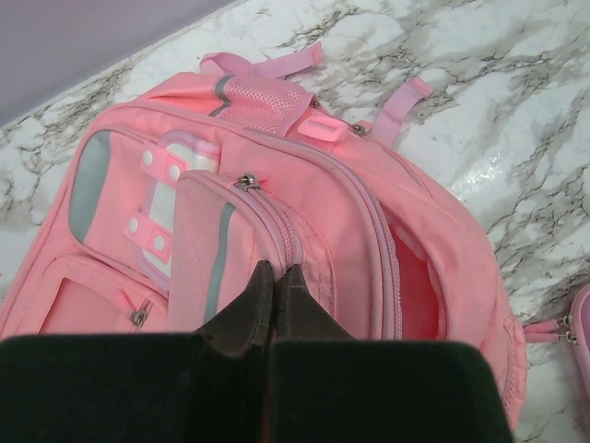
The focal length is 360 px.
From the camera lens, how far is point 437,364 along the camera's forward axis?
0.106ft

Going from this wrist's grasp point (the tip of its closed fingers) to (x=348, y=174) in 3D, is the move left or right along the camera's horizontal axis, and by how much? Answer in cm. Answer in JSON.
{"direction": "right", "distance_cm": 3.0}

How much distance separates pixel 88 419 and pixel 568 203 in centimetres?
44.9

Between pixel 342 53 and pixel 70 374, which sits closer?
pixel 70 374

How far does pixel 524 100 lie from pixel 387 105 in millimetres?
144

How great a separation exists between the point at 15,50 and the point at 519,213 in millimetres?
546

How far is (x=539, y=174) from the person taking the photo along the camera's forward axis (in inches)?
14.64

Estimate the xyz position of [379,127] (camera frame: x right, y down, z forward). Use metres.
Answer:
(0.089, -0.106, 0.392)

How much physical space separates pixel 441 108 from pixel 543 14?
0.154 metres

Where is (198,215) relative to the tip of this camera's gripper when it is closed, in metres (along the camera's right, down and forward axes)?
(-0.043, -0.024, 0.033)

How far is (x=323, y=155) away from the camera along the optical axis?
18.0 cm

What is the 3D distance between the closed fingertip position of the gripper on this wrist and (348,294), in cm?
3.2

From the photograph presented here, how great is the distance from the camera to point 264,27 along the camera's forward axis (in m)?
0.420

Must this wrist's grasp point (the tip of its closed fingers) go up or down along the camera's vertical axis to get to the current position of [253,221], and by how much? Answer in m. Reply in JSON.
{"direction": "up", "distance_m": 0.020}

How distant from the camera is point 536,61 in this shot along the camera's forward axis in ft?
1.266

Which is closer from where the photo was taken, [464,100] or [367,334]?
[367,334]

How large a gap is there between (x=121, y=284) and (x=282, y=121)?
0.579 feet

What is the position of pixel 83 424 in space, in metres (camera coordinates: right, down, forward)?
(-0.018, 0.016, 0.029)

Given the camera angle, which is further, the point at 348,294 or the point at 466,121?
the point at 466,121

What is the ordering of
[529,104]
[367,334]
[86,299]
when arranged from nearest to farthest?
[367,334] < [86,299] < [529,104]

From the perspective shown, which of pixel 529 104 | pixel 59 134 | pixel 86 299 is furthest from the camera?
pixel 59 134

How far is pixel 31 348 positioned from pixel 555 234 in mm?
438

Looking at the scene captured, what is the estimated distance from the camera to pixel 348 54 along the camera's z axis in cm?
40.6

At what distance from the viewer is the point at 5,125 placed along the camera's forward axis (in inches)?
17.17

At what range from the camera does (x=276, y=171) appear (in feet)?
0.624

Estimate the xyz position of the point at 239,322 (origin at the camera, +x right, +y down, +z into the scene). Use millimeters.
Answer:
(-14, 23, 86)

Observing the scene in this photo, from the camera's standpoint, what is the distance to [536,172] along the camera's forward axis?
373mm
